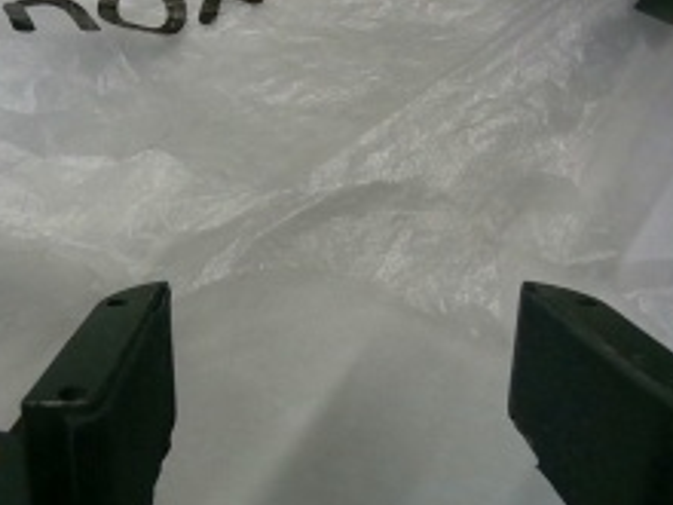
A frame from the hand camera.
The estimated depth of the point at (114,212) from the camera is 175 mm.
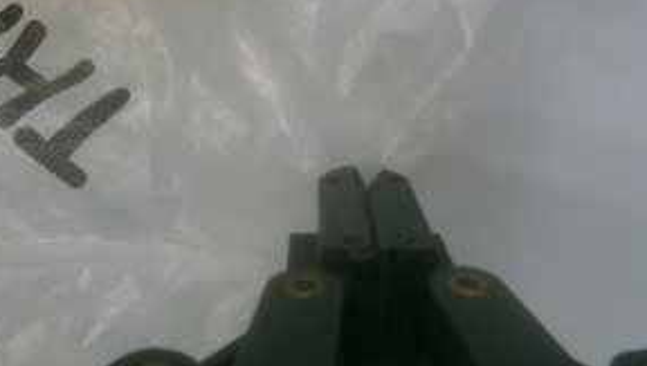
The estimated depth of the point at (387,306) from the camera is 79 mm.
